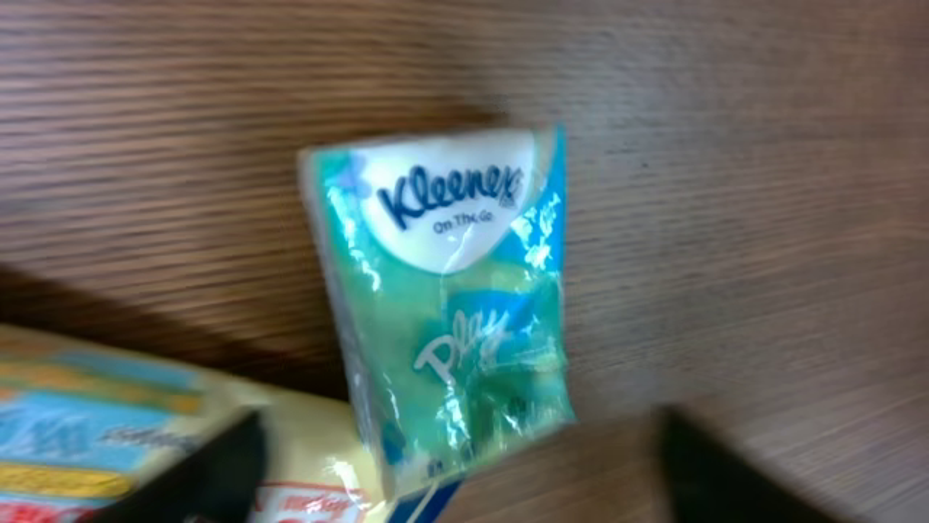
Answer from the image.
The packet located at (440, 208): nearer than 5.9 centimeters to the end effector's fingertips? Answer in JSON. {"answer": true}
